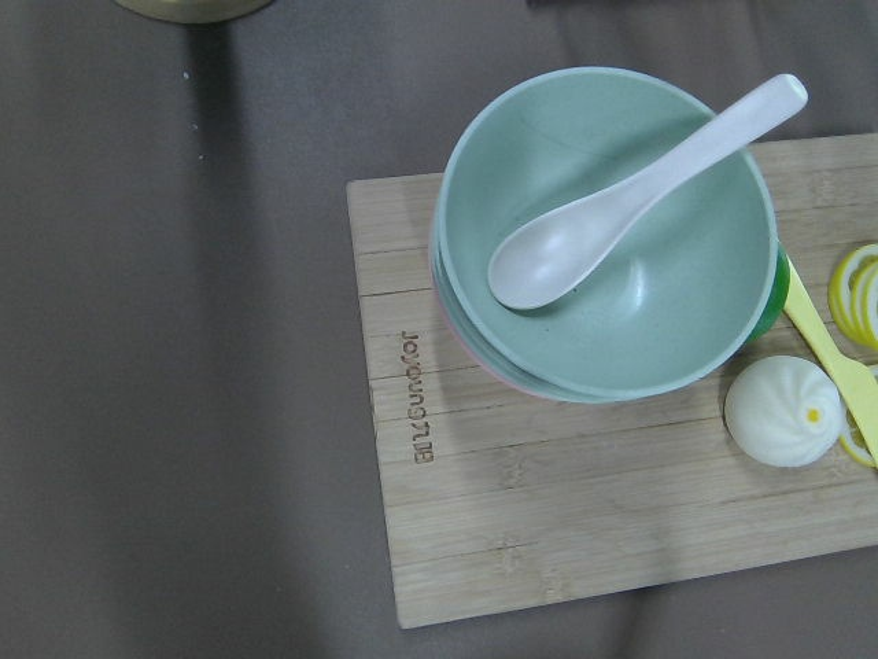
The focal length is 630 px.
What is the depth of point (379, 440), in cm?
33.6
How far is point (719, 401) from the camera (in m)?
0.36
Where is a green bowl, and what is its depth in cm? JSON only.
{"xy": [672, 288], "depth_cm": 28.9}
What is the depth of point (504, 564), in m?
0.34
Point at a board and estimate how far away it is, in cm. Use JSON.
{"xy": [549, 510], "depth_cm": 34.3}
